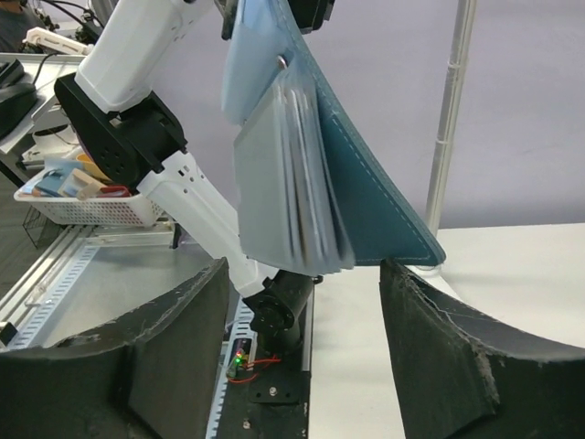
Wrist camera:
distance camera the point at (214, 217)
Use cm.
47.8 cm.

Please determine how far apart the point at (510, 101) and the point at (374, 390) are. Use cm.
52.8 cm.

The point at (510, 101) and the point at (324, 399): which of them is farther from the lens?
The point at (510, 101).

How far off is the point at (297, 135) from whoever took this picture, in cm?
11.5 cm.

